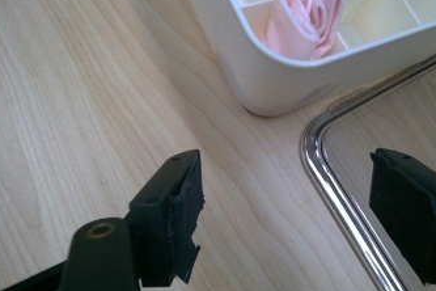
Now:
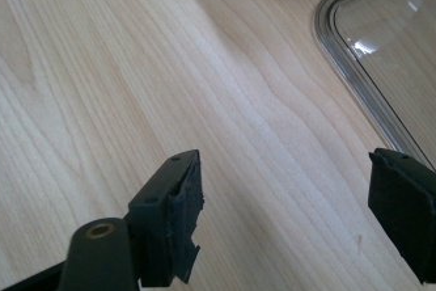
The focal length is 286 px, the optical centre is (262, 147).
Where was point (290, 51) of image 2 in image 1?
[277, 177]
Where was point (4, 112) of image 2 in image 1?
[9, 258]
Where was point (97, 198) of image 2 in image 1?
out of view
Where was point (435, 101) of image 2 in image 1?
hidden
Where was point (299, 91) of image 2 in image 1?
[284, 218]
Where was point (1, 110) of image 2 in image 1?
[7, 257]
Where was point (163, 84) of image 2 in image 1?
hidden
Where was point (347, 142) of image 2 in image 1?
[328, 269]
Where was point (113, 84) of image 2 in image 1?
hidden
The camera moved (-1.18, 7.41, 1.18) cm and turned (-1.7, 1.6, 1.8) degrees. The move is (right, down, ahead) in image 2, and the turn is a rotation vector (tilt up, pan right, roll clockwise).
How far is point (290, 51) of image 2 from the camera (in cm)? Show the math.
In image 1: (277, 177)
Lens distortion: small
Without the rotation = (277, 177) rotated by (1.7, -1.6, -1.8) degrees = (270, 168)
Shift in y = 168 - 51 = 117 px
Pixels from centre = 168 - 147 = 21 px
Depth = (focal length * move down - pixels from centre * move ahead) / shift = (286 * 7.41 - 21 * 1.18) / 117 = (2119.26 - 24.78) / 117 = 2094.48 / 117 = 17.9 cm
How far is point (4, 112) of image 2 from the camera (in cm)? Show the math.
In image 1: (9, 258)
Lens distortion: small
Without the rotation = (9, 258) rotated by (1.7, -1.6, -1.8) degrees = (1, 259)
Shift in y = 259 - 112 = 147 px
Pixels from centre = 259 - 147 = 112 px
Depth = (focal length * move down - pixels from centre * move ahead) / shift = (286 * 7.41 - 112 * 1.18) / 147 = (2119.26 - 132.16) / 147 = 1987.1 / 147 = 13.5 cm
